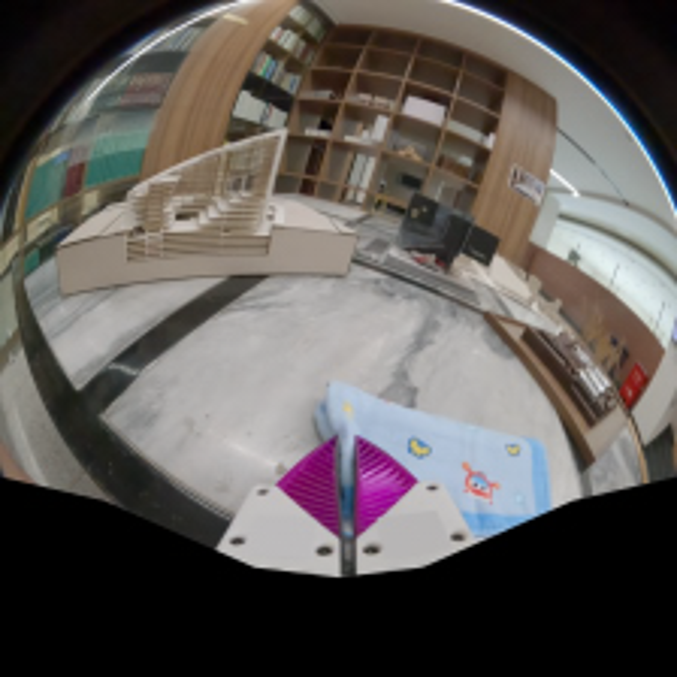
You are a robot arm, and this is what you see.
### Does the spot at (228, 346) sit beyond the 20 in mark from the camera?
no

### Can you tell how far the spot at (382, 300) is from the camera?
I'd say 18.2 in.

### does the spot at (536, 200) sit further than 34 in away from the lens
yes

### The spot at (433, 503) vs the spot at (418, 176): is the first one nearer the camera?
yes

